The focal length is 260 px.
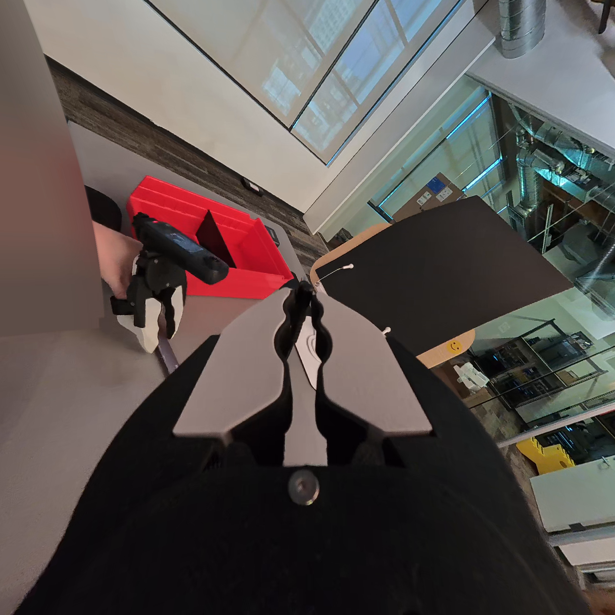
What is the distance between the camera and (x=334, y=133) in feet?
10.413

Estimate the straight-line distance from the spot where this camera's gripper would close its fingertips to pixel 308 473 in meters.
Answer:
0.101

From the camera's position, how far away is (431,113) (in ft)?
10.234

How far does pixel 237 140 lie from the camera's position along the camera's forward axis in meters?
2.755

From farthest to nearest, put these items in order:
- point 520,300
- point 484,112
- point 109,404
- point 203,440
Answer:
1. point 484,112
2. point 520,300
3. point 109,404
4. point 203,440

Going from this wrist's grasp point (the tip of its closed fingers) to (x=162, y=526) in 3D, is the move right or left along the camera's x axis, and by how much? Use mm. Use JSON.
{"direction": "left", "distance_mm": 24}

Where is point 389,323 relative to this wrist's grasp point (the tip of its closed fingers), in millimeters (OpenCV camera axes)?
(168, 39, 380)

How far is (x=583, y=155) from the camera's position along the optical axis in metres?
2.698

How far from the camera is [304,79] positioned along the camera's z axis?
8.586ft

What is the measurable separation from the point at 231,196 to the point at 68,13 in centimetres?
149.5

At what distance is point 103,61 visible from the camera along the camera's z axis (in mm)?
1974

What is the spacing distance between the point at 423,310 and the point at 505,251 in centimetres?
21.9

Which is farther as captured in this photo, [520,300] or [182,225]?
[182,225]

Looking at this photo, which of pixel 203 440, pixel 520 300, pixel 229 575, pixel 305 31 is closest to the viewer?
pixel 229 575

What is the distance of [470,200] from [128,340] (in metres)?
0.753

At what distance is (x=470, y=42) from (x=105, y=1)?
3.241m

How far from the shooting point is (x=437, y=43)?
273.1 cm

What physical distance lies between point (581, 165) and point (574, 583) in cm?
432.5

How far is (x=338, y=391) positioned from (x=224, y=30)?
125.24 inches

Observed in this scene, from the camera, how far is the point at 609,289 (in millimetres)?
4806

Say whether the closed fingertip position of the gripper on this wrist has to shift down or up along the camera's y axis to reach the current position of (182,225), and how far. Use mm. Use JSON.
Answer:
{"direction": "up", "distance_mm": 183}

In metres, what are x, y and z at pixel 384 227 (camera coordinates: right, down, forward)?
(0.182, -0.190, 0.612)

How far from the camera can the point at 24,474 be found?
24.3 centimetres

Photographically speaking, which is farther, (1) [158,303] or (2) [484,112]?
(2) [484,112]

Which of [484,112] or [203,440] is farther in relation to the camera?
[484,112]

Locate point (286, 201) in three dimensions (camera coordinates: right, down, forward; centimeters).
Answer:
(-28.9, -147.8, 361.3)

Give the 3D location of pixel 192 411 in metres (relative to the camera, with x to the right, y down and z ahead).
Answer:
(-0.031, 0.028, 0.069)
